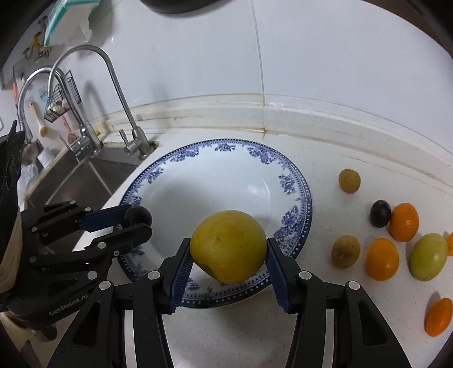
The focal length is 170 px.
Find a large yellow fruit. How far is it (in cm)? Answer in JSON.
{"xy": [228, 247], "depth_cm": 9.3}
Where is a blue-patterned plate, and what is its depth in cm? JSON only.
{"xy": [202, 179], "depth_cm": 20.9}
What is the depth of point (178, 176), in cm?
22.0
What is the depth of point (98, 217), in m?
0.125
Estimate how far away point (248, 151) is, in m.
0.225
